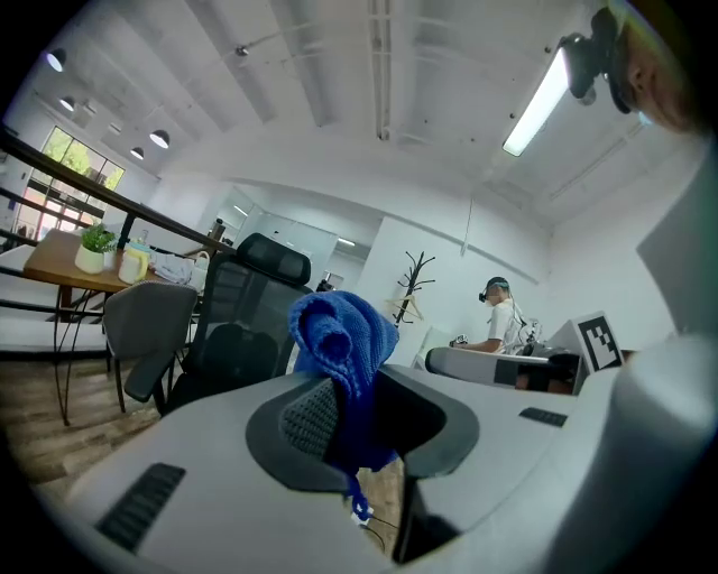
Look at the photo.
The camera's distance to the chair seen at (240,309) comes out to 0.66 m.
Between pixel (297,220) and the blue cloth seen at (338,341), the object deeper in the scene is pixel (297,220).
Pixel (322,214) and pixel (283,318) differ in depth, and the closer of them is pixel (283,318).
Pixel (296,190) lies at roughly 2.21 m from the camera.
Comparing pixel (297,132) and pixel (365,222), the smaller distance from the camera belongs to pixel (297,132).
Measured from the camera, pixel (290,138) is 2.33 m away.
